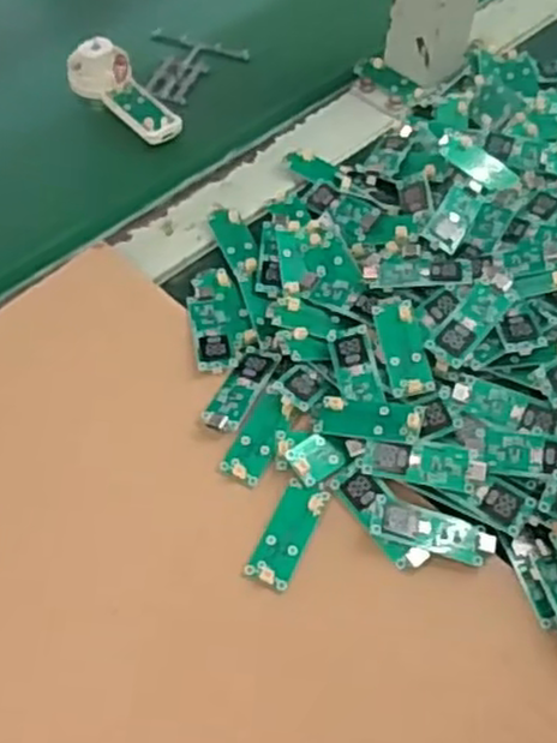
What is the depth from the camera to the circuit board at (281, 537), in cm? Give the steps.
Edge pixels: (310, 486), (263, 584)
Physical size across the view ≈ 4.6 cm
Size in pixels = √((310 - 263)² + (584 - 486)²) = 109 px
Focal length ≈ 860 px
Distance = focal length · physical size / size in pixels = 860 · 4.6 / 109 = 36.3 cm
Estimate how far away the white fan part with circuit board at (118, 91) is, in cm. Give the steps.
Edge pixels: (71, 52), (181, 132)
Physical size across the view ≈ 8.5 cm
Size in pixels = √((181 - 71)² + (132 - 52)²) = 136 px
Distance = focal length · physical size / size in pixels = 860 · 8.5 / 136 = 53.8 cm
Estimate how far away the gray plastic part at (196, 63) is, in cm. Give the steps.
Edge pixels: (160, 62), (248, 62)
Physical size across the view ≈ 5.9 cm
Size in pixels = 248 - 160 = 88 px
Distance = focal length · physical size / size in pixels = 860 · 5.9 / 88 = 57.7 cm
